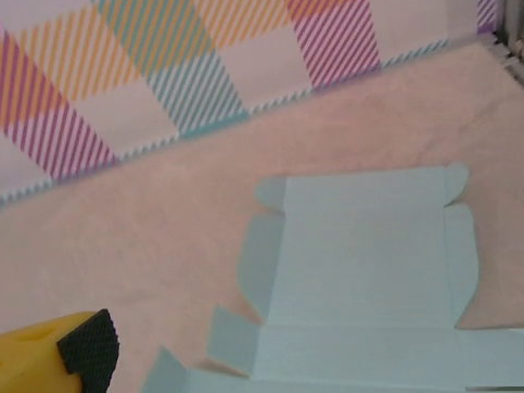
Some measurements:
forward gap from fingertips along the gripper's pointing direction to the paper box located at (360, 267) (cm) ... 20.7
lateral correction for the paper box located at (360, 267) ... right
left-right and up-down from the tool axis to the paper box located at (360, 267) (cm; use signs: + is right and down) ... (3.3, 15.0)
